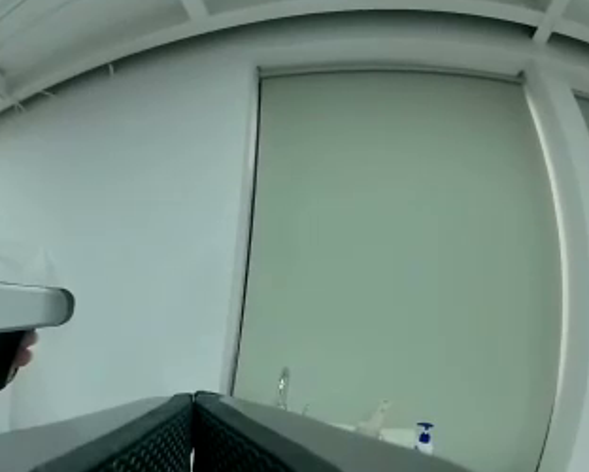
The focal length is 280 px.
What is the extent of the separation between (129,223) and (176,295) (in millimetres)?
462

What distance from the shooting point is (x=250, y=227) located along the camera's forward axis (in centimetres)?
135.0

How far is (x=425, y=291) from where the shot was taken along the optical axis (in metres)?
1.267

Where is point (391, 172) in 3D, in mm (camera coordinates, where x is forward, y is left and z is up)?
(1419, -477, 302)

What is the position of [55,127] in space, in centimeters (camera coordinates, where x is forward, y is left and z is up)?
(148.7, 164.9, 83.7)

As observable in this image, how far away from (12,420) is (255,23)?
286.3cm

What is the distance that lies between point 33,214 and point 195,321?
135.7 cm

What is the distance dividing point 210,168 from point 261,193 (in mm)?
279

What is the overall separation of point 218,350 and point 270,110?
1274mm

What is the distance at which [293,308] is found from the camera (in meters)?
1.252

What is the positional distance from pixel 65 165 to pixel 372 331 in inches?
77.70

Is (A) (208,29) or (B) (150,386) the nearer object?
(B) (150,386)

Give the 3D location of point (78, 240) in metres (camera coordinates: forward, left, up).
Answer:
(1.225, 1.146, -0.018)

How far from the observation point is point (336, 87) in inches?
61.81

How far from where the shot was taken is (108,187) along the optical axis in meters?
1.301

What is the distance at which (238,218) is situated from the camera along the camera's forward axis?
122.0 cm

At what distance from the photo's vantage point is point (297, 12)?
4.438ft

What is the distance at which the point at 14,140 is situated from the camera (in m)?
1.511

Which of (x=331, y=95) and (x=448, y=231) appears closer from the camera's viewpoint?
(x=448, y=231)

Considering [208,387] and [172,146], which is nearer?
[208,387]

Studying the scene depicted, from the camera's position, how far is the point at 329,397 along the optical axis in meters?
1.148
